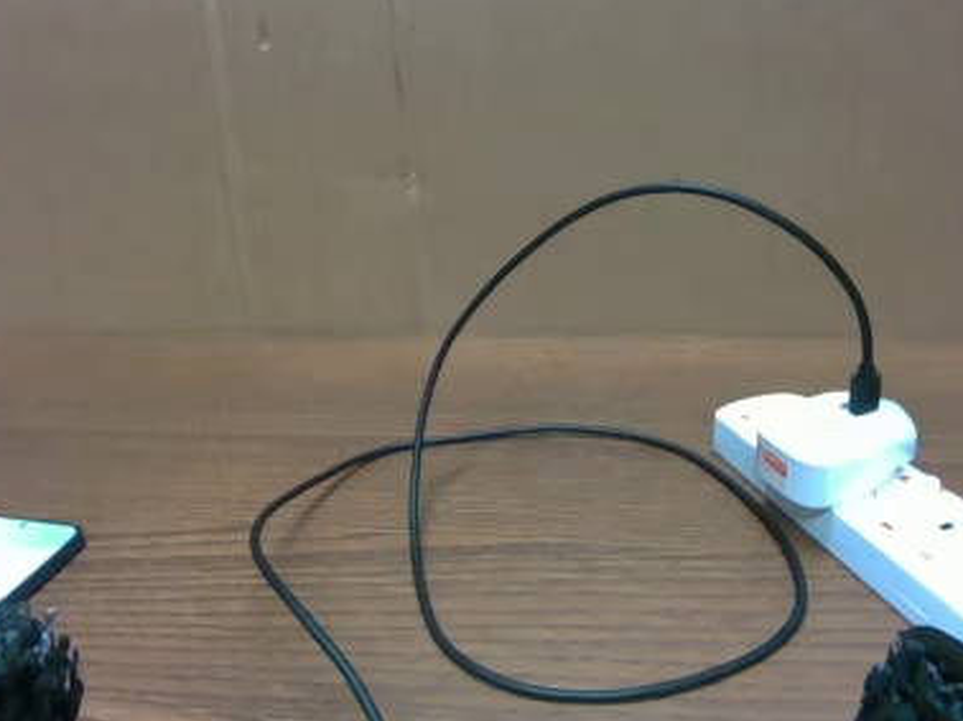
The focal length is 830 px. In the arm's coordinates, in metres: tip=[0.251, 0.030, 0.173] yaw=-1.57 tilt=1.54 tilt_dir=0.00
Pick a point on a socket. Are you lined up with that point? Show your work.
Socket: at (943, 533)
Spot straight below the gripper: below the image
Error right in the image ≈ 0.185 m
Error up in the image ≈ 0.217 m
Image right, in the arm's axes = (cos(yaw), sin(yaw)) = (cos(-1.57), sin(-1.57)) = (0.001, -1.000)
Image up, in the arm's axes = (-sin(yaw), cos(yaw)) = (1.000, 0.001)
Move = error right × image right + error up × image up = 0.185 × (0.001, -1.000) + 0.217 × (1.000, 0.001) = (0.217, -0.185) m
Target = tip + move = (0.251, 0.030) + (0.217, -0.185) = (0.468, -0.155) m
Distance to move = √(0.217² + (-0.185)²) = 0.285 m
Lined up (within 0.02 m)? 0.285 ≥ 0.02, so no
